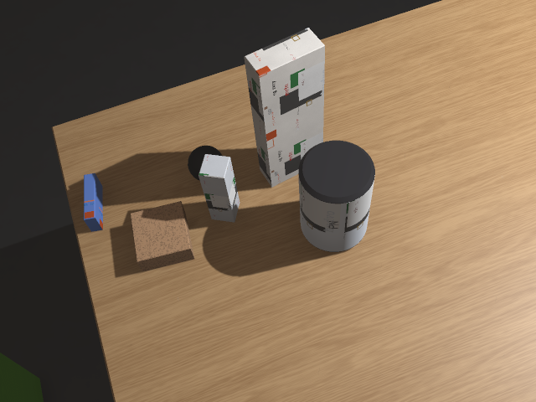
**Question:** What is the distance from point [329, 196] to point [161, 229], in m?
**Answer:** 0.199

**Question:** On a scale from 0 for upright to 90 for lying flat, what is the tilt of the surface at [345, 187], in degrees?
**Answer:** 90

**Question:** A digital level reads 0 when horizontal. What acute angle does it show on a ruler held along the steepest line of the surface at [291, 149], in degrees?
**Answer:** 90

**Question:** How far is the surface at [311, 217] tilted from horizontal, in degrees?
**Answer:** 90

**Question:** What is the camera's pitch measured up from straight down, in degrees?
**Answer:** 32

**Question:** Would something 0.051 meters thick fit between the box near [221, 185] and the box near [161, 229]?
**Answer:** No

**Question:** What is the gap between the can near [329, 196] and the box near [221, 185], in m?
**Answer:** 0.074

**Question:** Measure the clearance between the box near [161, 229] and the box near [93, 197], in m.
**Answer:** 0.038

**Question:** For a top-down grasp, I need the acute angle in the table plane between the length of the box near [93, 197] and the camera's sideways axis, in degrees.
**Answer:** 81

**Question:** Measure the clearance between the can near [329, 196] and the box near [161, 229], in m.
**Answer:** 0.123

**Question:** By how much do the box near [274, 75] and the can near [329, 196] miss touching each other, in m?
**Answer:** 0.042

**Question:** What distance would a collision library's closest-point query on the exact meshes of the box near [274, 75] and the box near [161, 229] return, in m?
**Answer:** 0.102

